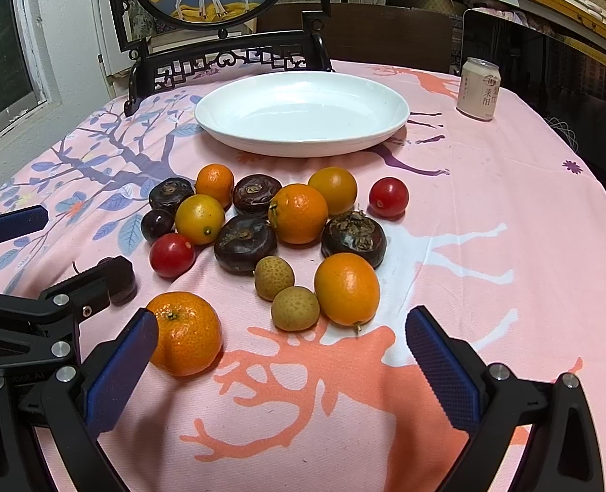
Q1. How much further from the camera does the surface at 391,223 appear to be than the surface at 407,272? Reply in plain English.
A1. Estimated 1.3 in.

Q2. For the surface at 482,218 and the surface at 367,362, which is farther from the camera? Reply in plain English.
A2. I think the surface at 482,218.

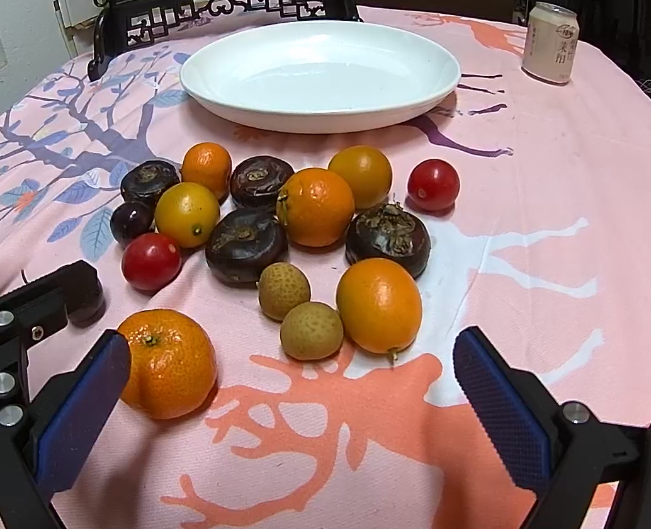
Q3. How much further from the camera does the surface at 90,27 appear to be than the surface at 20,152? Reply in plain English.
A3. Estimated 31.6 in.

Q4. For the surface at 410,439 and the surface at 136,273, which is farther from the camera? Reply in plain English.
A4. I think the surface at 136,273.

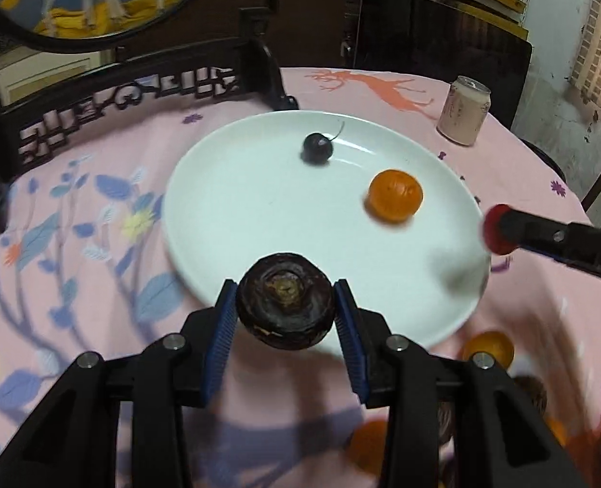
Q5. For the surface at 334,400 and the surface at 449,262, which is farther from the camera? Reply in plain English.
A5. I think the surface at 449,262.

